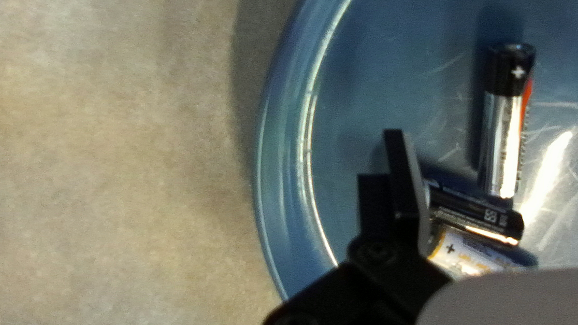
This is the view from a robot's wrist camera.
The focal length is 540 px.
Verify: width of the black-and-silver battery seen at (509, 57) > 3 centimeters? Yes or no?
No
Please, the length of the black-and-silver battery seen at (509, 57)?
5.1 centimeters
